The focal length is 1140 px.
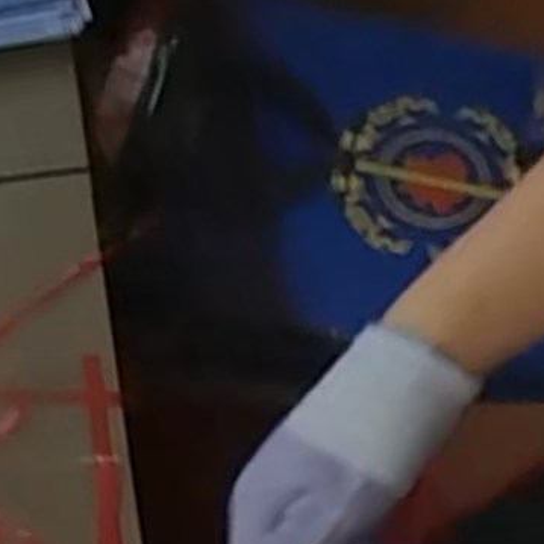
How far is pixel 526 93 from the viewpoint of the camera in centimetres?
94.9

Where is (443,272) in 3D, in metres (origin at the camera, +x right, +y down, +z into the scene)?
(0.064, 0.000, 0.445)

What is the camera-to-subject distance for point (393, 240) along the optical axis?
86.0 cm

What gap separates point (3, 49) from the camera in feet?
2.29

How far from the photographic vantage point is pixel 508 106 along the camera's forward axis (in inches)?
37.05

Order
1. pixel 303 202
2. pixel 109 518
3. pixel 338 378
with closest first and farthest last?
pixel 338 378 → pixel 109 518 → pixel 303 202

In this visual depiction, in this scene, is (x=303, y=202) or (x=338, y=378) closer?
(x=338, y=378)

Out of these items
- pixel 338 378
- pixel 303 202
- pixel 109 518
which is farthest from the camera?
pixel 303 202

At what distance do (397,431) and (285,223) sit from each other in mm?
464

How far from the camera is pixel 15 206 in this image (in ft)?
2.13

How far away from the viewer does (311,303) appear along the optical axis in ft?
2.81

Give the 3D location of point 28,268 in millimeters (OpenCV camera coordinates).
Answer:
(-140, -2, 646)

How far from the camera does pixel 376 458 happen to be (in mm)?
422

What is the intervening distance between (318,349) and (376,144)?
0.17 m

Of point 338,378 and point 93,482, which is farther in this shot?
point 93,482

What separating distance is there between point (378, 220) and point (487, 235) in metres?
0.43

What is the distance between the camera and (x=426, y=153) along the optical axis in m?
0.91

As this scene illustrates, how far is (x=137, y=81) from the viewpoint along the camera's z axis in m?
0.95

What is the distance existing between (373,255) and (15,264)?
0.31 m

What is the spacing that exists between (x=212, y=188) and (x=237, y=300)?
0.09 metres

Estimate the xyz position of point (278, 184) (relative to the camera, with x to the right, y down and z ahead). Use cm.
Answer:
(0.4, -6.7, 88.9)

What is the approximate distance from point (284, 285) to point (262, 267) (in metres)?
0.02
